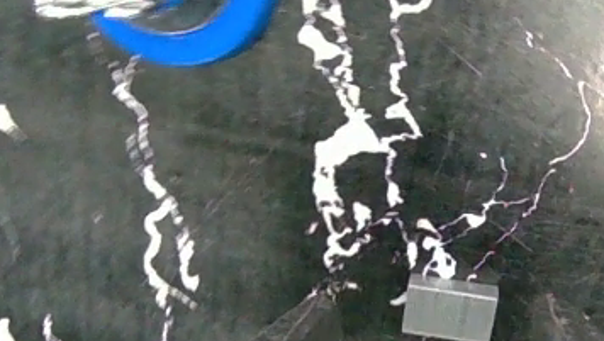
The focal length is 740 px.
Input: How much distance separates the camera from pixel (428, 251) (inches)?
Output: 6.3
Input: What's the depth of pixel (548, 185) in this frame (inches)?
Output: 5.8
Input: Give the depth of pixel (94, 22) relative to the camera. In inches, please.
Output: 6.3
